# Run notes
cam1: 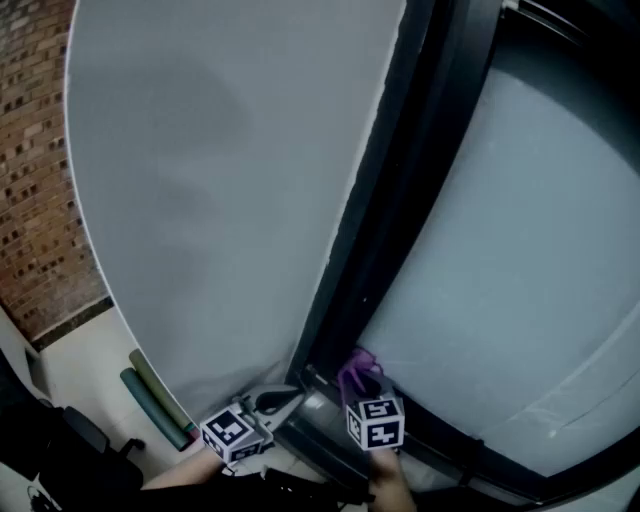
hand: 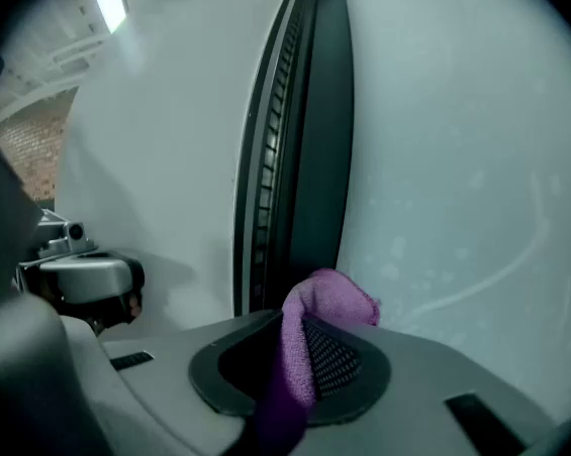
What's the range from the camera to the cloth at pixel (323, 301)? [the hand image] 0.108 metres
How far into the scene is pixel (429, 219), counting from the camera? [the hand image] 0.068 metres
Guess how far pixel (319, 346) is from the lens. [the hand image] 0.075 metres
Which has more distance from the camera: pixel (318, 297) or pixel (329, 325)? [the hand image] Pixel (318, 297)
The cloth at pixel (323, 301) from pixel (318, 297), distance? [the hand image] 0.005 metres
